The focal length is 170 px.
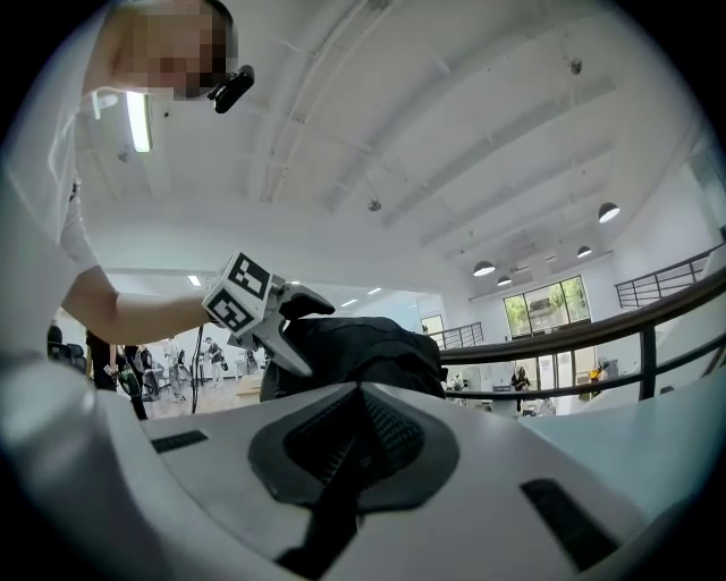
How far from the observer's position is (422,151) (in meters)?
2.124

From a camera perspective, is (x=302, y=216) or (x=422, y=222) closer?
(x=302, y=216)

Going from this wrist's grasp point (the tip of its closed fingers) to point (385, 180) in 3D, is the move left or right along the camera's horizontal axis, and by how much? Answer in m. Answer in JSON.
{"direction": "right", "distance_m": 0.384}

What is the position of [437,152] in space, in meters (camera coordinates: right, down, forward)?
(1.169, -2.240, 2.143)

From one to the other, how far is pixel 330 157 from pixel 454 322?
5.520 m

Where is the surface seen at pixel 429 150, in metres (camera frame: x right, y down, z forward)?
(1.019, -2.222, 2.103)

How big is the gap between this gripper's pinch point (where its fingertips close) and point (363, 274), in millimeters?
3267

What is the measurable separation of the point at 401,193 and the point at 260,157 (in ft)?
8.157

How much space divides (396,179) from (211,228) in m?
2.993

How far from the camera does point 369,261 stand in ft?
11.417

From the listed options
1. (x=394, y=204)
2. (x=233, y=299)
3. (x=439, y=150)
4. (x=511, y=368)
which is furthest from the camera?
(x=511, y=368)

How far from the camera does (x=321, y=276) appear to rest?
276.0 centimetres

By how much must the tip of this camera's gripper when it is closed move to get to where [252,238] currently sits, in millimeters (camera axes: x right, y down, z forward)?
(-1572, -835, 2025)

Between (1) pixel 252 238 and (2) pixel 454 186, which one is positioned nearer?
(1) pixel 252 238

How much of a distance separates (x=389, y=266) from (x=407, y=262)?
27.67 inches

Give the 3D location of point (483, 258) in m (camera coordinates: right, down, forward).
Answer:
(4.138, -1.227, 5.139)

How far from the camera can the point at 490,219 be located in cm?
357.7

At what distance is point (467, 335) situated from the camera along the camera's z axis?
17.632 ft

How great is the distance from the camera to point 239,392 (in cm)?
122.2

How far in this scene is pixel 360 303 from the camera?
20.970ft

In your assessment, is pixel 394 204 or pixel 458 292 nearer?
pixel 394 204

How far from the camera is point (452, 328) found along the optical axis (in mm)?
5043

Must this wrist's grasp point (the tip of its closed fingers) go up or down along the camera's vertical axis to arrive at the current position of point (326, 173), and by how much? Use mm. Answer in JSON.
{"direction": "up", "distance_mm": 1899}

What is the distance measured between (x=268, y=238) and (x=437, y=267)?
4760mm

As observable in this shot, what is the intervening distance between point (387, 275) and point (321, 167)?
2.437 meters

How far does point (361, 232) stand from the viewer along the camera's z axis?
349.0 centimetres

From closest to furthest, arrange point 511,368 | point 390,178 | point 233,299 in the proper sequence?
1. point 233,299
2. point 390,178
3. point 511,368
